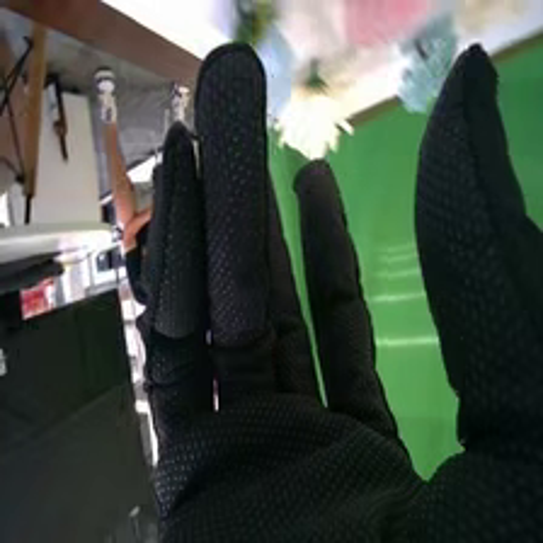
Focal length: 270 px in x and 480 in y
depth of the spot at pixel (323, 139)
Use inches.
Around 9.1 inches.
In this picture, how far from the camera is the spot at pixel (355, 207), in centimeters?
124.2 centimeters, roughly.
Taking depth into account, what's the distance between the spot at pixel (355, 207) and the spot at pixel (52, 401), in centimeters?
Close to 112.3 centimeters.
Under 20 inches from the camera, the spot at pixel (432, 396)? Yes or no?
No
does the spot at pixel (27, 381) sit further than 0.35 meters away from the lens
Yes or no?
Yes
